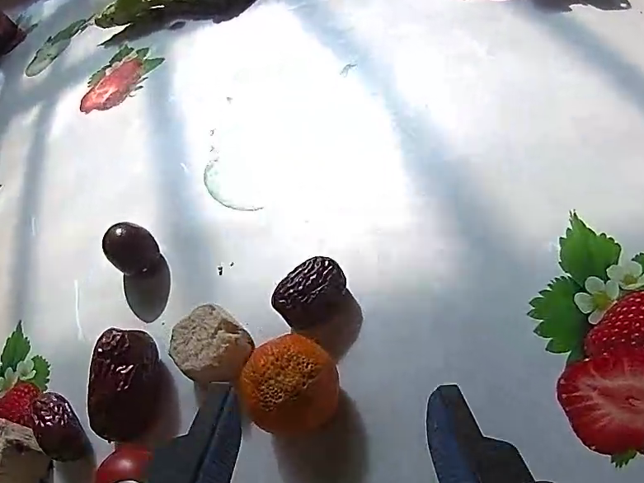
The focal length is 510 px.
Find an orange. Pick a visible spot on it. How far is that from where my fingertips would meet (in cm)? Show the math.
Where the fingertips would meet: at (334, 403), depth ≈ 12.9 cm
Orange: at (289, 377), depth ≈ 14.6 cm
Forward = object depth - fingertip depth = 14.6 - 12.9 = 1.7 cm
Right of the fingertips ≈ -1.3 cm
Down from the fingertips ≈ -0.3 cm
Total distance = sqrt(forward^2 + right^2 + down^2) = sqrt(1.7^2 + (-1.3)^2 + (-0.3)^2) = 2.2 cm
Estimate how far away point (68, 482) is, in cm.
17.7
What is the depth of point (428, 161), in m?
0.205
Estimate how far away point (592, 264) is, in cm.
15.9
